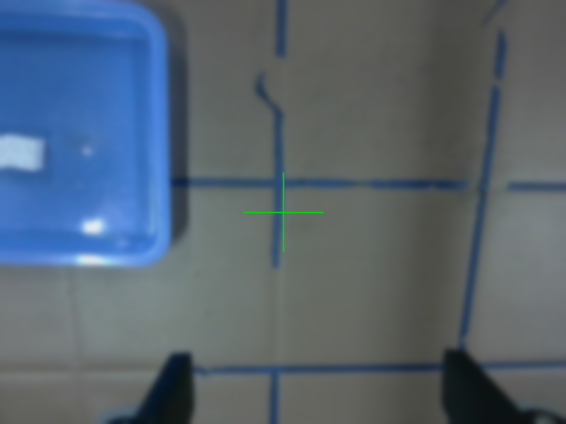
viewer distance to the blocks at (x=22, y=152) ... 0.422 m
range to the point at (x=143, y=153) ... 0.448 m
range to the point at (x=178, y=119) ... 0.442 m
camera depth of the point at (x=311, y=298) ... 0.499 m
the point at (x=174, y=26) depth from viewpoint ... 0.421 m
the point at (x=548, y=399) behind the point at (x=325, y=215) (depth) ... 0.078 m
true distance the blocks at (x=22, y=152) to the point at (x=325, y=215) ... 0.330 m
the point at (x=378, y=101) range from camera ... 0.449 m
